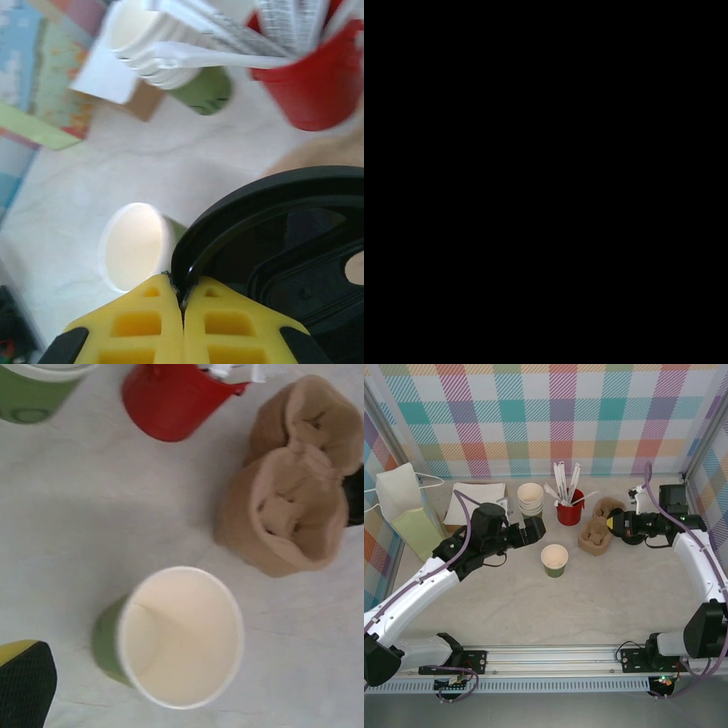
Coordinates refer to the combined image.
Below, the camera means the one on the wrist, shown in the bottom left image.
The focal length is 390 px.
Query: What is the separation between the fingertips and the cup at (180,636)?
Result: It measures 25.2 cm.
